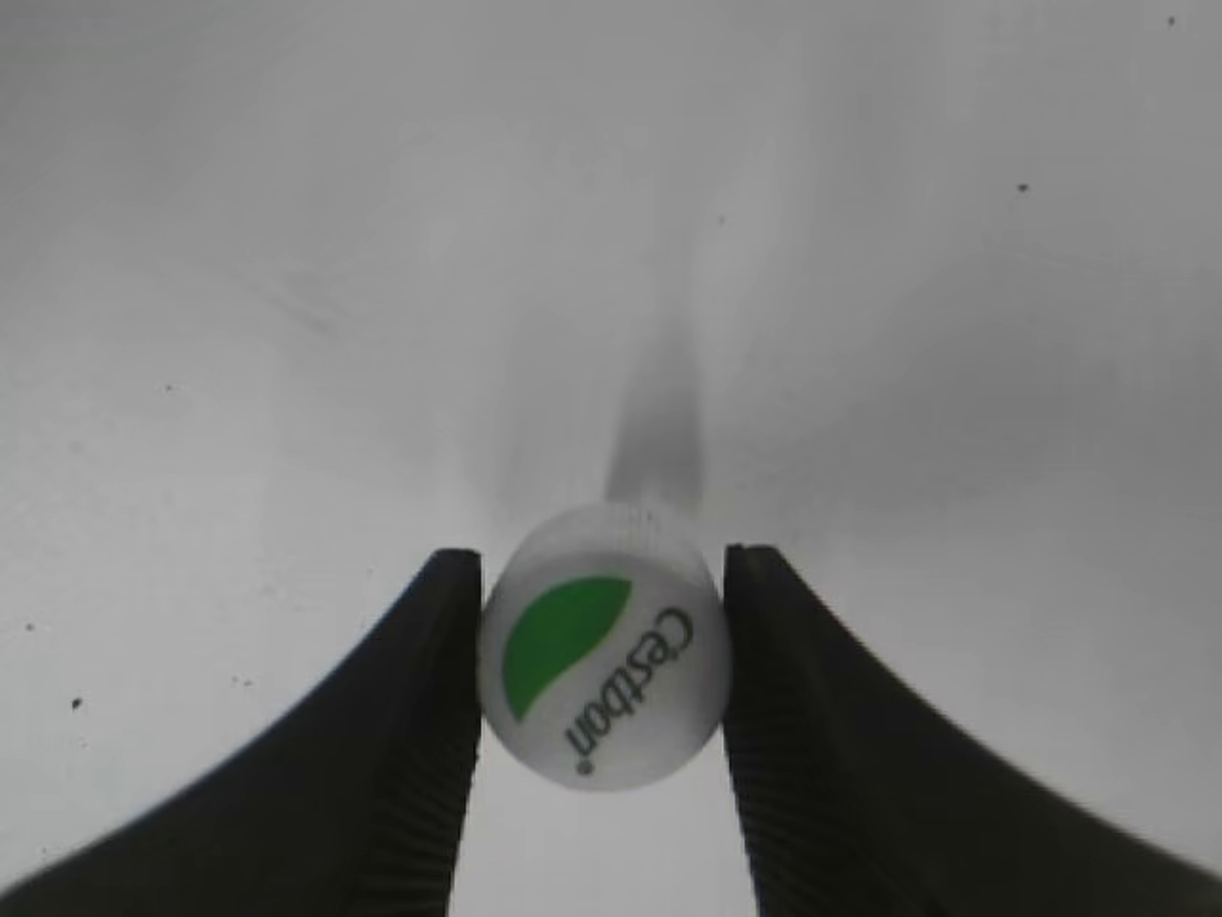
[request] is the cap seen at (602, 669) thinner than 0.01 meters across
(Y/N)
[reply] N.
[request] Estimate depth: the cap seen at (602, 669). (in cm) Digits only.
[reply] 10.8
